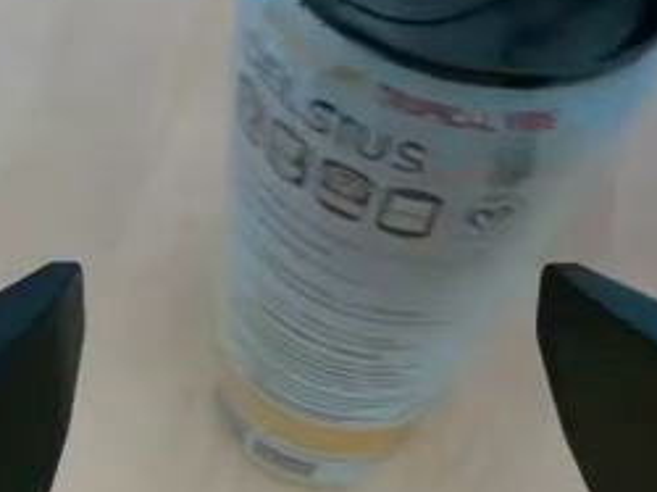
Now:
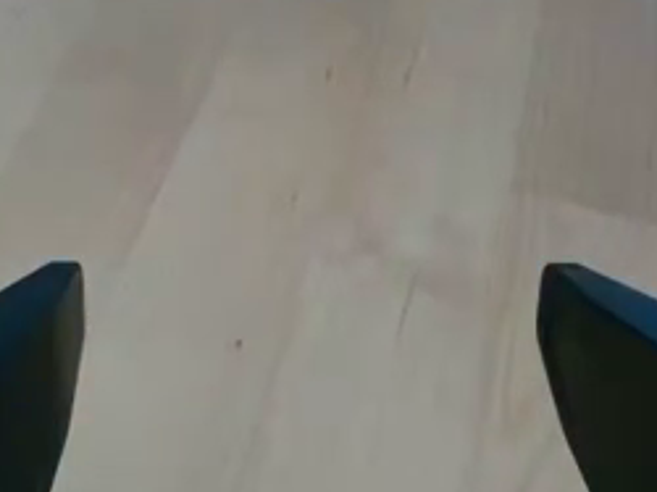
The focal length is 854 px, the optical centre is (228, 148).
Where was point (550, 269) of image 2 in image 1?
on the gripper
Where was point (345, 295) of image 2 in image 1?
hidden
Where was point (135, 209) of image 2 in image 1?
[92, 258]
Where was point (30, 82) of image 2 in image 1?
out of view
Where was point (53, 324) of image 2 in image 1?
on the gripper
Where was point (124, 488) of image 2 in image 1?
out of view
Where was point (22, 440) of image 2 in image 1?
on the gripper
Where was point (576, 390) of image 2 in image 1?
on the gripper
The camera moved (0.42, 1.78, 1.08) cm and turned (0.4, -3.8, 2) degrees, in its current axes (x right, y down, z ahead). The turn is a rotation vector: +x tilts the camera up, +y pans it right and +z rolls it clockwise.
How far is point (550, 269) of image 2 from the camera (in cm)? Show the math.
In image 1: it moves with the camera, so can't triangulate
Depth ≈ 10.6 cm
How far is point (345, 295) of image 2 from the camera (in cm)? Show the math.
In image 1: hidden, so can't triangulate
Depth ≈ 22.0 cm
